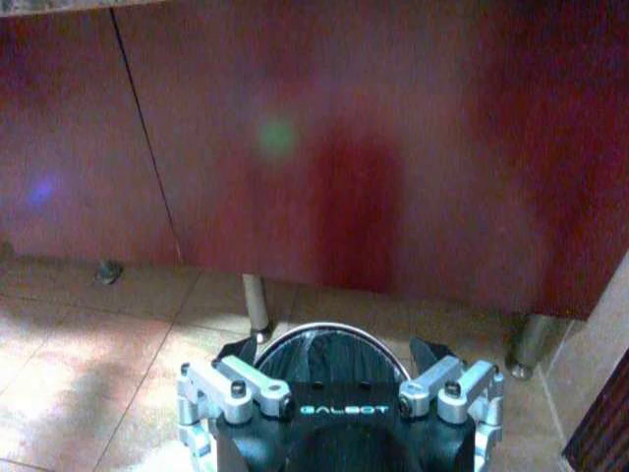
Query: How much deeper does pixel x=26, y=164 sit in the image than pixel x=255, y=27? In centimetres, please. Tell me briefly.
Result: By about 18.5 cm.
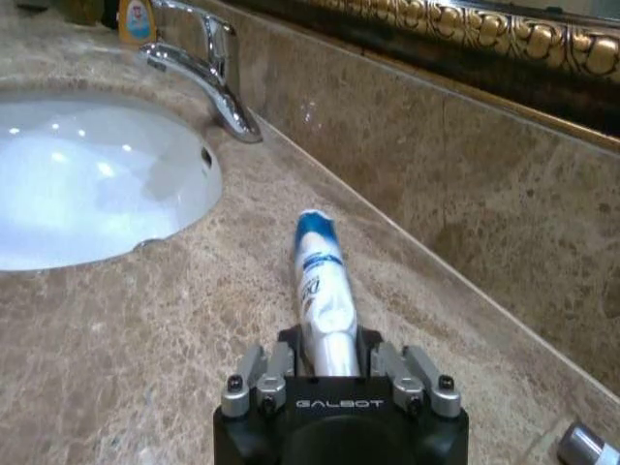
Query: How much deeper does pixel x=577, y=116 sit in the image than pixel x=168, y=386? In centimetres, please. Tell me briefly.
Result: By about 4.6 cm.
